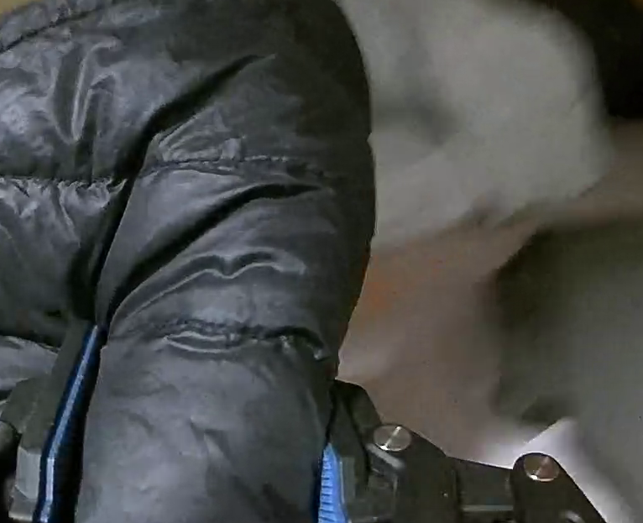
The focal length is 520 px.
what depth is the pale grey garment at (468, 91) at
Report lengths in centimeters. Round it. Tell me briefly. I'd estimate 58 centimeters.
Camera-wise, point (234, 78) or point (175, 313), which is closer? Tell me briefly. Point (175, 313) is closest.
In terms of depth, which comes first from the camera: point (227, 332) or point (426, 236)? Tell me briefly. The closer one is point (227, 332).
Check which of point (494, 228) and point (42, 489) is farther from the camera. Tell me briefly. It would be point (494, 228).
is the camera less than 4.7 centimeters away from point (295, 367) no
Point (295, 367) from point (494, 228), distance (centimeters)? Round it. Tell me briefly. Looks like 50 centimeters.
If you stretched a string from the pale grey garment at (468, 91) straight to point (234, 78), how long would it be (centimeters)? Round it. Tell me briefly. About 53 centimeters, straight-line.
